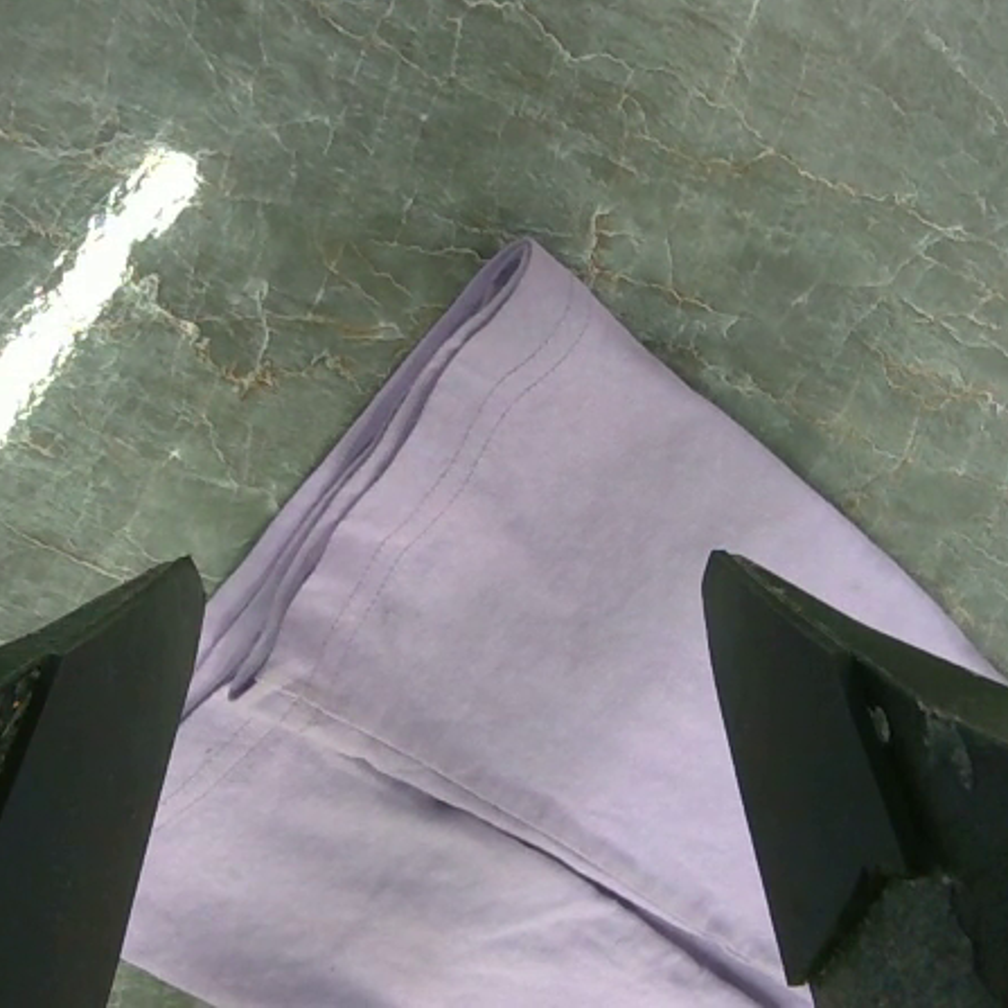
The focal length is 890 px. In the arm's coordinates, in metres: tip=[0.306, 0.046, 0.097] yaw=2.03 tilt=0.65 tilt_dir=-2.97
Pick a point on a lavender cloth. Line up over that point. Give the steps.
Lavender cloth: pixel (463, 799)
Going straight down, the gripper lands at: (382, 457)
Error right in the image ~ 0.020 m
Error up in the image ~ -0.104 m
Image right, in the arm's axes = (cos(yaw), sin(yaw)) = (cos(2.03), sin(2.03)) = (-0.443, 0.896)
Image up, in the arm's axes = (-sin(yaw), cos(yaw)) = (-0.896, -0.443)
Move = error right * image right + error up * image up = 0.020 * (-0.443, 0.896) + (-0.104) * (-0.896, -0.443) = (0.084, 0.064) m
Goal = tip + move = (0.306, 0.046) + (0.084, 0.064) = (0.390, 0.110) m
Distance to move = sqrt(0.084**2 + 0.064**2) = 0.106 m
Lined up before the move (within 0.02 m)? 0.106 >= 0.02, so no
